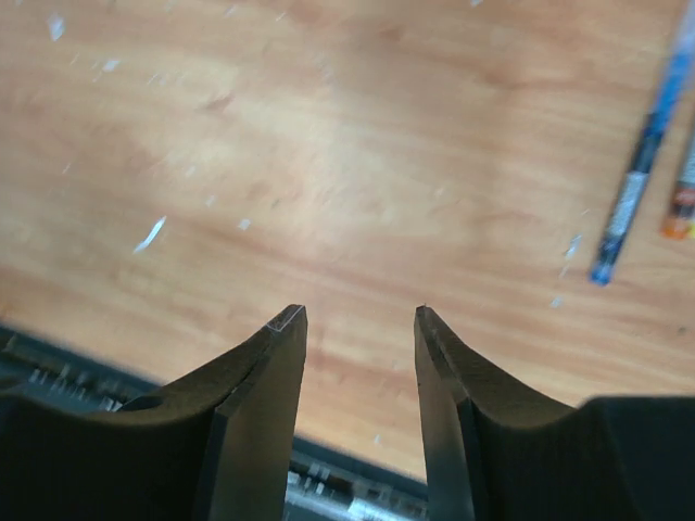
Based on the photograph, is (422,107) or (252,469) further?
(422,107)

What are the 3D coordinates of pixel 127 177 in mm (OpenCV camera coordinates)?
(-141, -54, 311)

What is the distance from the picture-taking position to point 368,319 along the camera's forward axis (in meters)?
0.29

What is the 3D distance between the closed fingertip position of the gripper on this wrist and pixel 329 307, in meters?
0.14

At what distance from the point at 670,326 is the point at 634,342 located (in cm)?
1.9

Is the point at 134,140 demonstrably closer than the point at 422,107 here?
No

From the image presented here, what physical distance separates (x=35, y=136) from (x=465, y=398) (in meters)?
0.35

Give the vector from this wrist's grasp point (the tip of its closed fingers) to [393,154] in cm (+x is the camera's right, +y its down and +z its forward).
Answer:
(2.1, -7.6, 10.4)

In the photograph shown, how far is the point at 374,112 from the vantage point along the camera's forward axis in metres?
0.25

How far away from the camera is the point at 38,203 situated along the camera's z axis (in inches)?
13.37

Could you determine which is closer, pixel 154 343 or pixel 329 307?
pixel 329 307

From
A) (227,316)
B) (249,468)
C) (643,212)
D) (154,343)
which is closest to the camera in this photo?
(249,468)

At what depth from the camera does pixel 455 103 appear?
0.24 m

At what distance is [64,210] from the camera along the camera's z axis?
13.16 inches

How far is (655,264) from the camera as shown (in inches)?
8.93

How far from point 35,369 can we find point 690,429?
0.46 metres

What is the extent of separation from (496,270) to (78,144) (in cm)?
27.7

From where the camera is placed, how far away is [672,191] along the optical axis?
216mm

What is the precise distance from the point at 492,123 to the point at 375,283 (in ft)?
0.36

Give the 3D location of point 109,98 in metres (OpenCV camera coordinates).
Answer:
(-0.147, -0.101, 0.298)

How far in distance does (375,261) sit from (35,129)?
0.804 feet

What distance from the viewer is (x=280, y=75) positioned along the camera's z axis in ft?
0.85

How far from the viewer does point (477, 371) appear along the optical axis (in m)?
0.09

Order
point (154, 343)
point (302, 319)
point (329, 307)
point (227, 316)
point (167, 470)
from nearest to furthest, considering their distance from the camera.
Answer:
point (167, 470), point (302, 319), point (329, 307), point (227, 316), point (154, 343)

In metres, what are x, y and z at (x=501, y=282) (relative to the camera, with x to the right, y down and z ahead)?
(0.086, 0.012, 0.254)

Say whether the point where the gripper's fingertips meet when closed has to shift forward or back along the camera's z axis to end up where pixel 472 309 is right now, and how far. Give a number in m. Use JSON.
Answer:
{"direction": "forward", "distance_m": 0.114}

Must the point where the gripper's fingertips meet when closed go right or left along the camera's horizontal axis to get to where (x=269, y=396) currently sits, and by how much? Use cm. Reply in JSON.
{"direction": "left", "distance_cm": 2.0}
